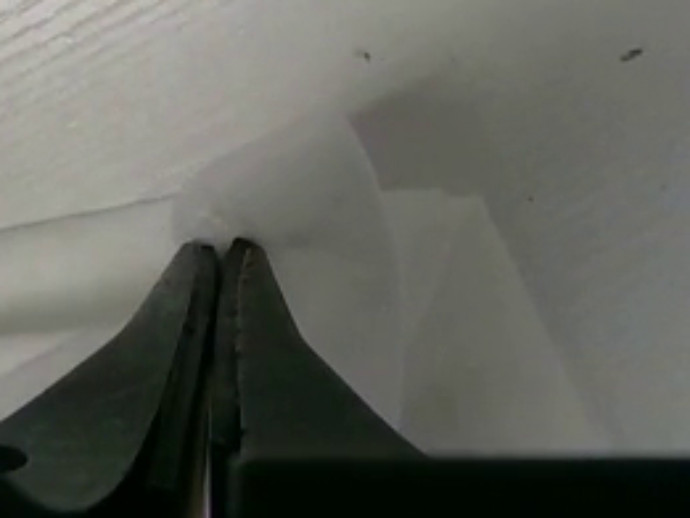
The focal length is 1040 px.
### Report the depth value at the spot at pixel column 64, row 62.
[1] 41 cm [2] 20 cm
2

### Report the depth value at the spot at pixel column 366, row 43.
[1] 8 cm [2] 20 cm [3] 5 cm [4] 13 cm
2

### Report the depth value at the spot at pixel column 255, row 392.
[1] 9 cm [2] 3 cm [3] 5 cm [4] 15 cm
1

